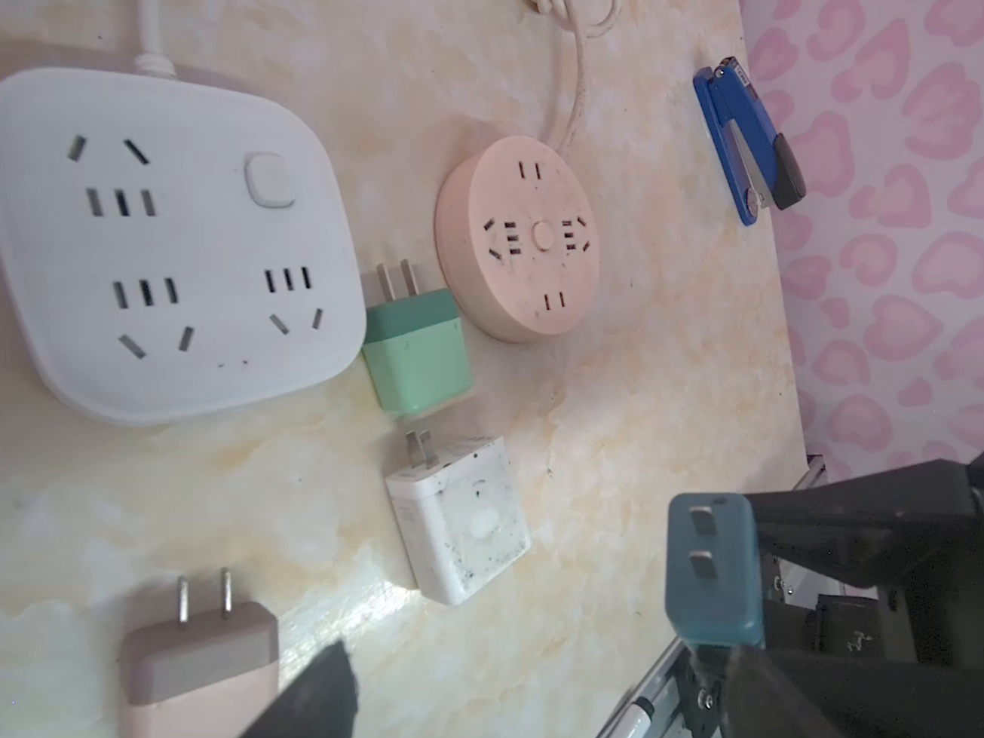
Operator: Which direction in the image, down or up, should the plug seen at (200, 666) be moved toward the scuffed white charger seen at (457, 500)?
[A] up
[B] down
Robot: [A]
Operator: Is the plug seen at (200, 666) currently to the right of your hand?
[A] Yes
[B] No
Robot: [B]
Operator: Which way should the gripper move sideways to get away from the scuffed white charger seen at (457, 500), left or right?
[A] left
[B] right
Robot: [B]
